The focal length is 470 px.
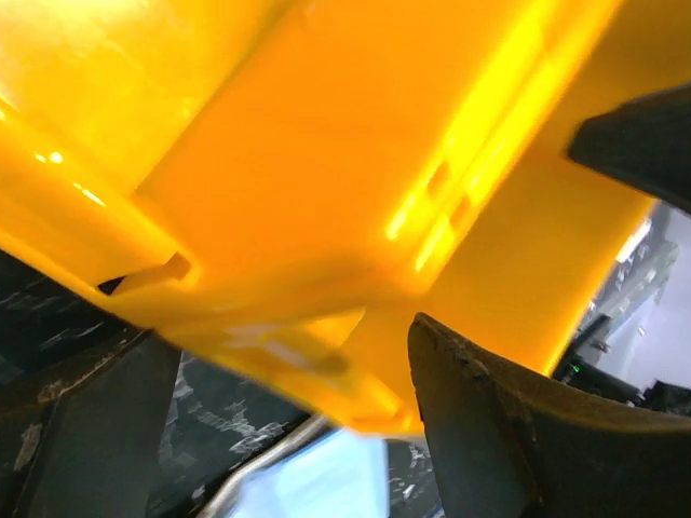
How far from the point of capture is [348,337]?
0.666 ft

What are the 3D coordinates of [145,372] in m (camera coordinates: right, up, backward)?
(-0.051, -0.029, -0.114)

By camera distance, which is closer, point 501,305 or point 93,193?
point 93,193

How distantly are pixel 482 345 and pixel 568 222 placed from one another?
2.37 inches

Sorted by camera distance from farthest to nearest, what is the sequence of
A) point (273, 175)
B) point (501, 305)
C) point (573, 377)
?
point (573, 377) → point (501, 305) → point (273, 175)

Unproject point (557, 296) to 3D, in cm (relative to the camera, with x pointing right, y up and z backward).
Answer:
(8.0, -1.4, -18.7)

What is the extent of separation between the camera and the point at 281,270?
0.278 feet

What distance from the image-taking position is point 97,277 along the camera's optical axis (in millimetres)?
93

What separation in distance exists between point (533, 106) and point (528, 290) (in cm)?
11.0

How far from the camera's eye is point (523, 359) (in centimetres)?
18.1

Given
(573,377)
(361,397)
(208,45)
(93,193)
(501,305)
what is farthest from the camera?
(573,377)

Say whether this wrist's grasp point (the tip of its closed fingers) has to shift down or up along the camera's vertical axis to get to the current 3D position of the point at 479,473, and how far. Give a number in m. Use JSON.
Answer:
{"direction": "down", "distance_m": 0.023}

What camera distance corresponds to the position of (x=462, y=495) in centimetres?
10.4

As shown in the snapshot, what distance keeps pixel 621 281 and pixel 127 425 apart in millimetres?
544

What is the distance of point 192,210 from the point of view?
4.12 inches

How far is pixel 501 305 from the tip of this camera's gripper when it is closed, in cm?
9.0

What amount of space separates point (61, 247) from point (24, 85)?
0.135ft

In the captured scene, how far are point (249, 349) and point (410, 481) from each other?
0.265 metres

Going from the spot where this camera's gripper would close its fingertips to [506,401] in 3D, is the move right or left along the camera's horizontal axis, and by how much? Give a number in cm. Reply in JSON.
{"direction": "right", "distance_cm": 4.6}

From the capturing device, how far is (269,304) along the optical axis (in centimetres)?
9.1

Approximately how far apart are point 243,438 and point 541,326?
12.7 centimetres

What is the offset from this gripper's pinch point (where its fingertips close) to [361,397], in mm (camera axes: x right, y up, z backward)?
(22, -26, -5)

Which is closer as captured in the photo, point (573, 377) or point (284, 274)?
point (284, 274)

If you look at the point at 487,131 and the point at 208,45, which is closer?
the point at 487,131

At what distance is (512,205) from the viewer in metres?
0.202

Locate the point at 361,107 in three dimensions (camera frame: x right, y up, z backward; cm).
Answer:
(0.3, 3.0, -9.3)

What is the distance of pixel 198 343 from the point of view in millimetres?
118
